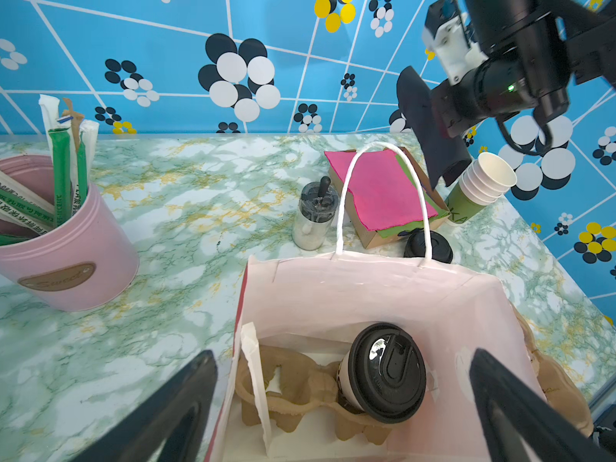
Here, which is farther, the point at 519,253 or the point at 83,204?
the point at 519,253

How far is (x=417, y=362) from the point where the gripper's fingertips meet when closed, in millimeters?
229

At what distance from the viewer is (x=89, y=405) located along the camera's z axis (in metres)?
0.339

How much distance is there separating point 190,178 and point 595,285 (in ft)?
3.200

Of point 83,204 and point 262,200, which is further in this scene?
point 262,200

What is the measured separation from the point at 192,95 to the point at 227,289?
1.243 ft

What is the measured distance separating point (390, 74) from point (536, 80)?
0.493m

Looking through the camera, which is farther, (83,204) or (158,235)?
(158,235)

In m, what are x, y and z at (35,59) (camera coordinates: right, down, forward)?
(-0.419, -0.250, 0.448)

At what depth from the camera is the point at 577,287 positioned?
1.844 feet

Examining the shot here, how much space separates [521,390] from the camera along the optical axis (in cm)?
6.8

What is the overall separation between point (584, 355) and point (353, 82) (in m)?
0.751

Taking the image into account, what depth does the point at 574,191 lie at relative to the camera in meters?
0.582

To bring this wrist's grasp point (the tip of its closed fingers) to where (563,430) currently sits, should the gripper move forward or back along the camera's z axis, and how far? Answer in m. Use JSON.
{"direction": "back", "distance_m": 0.040}

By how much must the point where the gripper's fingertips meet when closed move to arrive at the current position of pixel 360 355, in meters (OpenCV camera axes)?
(0.045, 0.077, 0.179)

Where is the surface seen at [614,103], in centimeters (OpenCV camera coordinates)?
(70.6, -27.3, 48.8)

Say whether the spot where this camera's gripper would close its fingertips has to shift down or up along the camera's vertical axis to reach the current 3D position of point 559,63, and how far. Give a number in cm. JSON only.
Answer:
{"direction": "up", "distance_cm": 18.2}

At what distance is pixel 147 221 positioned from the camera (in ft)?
1.519

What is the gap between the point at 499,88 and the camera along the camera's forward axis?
226 millimetres

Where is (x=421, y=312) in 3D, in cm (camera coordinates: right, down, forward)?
(12.5, 8.1, 27.2)

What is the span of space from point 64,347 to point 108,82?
1.326 feet

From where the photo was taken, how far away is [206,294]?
1.375 ft

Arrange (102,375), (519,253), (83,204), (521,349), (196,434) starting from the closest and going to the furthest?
(196,434), (521,349), (83,204), (102,375), (519,253)

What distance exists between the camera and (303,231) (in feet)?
1.453

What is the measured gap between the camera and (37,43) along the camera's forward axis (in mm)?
433

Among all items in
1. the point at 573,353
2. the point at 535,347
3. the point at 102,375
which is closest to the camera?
the point at 102,375

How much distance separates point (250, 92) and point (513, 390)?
62.6cm
